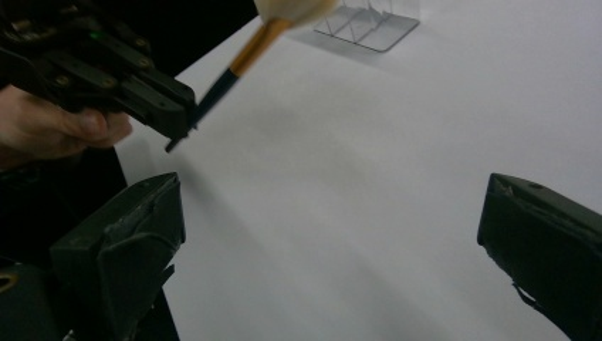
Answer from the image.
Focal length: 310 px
Comparing pixel column 142, row 297 and pixel column 155, row 137, the more distant object is pixel column 155, row 137.
Comparing pixel column 199, row 240 and pixel column 84, row 282, the more distant object is pixel column 199, row 240.
Comparing pixel column 305, row 216 and pixel column 216, row 114, the more distant object is pixel column 216, row 114.
The camera sees pixel column 554, row 111 at a depth of 21.2 cm.
